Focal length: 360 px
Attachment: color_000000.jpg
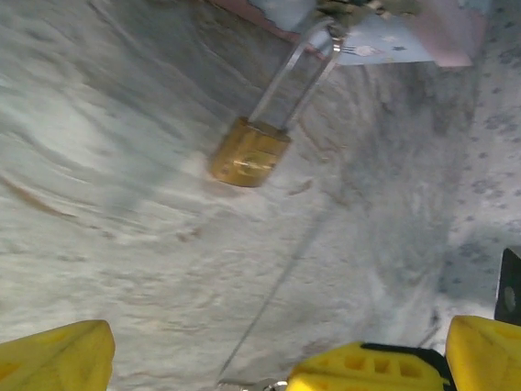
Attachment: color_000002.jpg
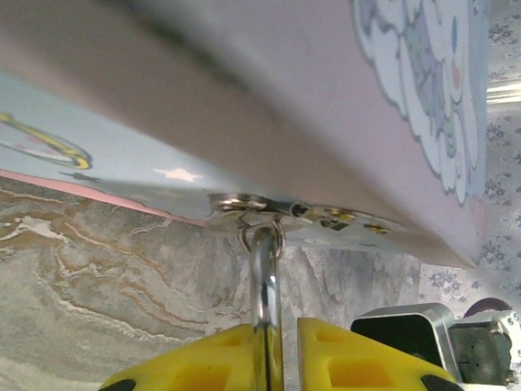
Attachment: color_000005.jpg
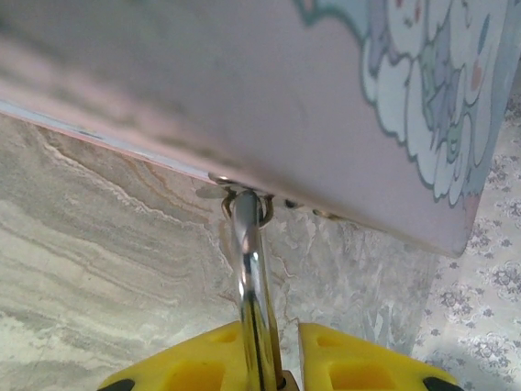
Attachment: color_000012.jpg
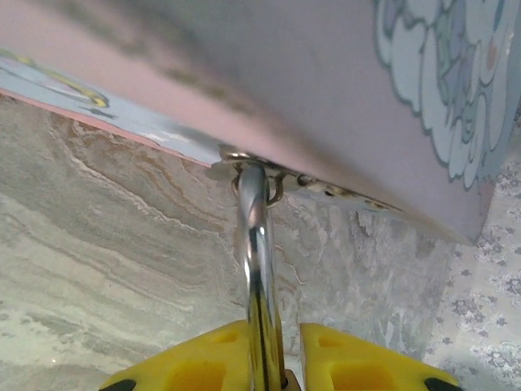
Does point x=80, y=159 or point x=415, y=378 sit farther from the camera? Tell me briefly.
Point x=80, y=159, it's more distant.

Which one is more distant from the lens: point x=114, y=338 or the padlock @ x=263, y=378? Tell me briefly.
Point x=114, y=338 is further away.

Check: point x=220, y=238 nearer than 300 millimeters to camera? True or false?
True

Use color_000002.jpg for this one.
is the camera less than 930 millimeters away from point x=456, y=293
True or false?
True

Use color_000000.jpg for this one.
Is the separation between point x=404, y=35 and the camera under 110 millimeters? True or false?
False

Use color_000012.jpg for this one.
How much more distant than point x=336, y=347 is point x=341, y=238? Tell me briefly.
138 millimeters.

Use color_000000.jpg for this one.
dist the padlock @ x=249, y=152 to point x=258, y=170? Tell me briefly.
Estimated: 12 millimeters.

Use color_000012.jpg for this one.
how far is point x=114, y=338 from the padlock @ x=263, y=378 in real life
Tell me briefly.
About 62 millimeters, straight-line.

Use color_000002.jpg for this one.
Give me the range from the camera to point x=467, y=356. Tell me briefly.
Somewhere near 142 millimeters.

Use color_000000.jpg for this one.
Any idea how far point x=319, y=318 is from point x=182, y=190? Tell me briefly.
approx 162 millimeters

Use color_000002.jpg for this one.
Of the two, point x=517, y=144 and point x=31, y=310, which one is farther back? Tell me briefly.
Point x=517, y=144 is farther.

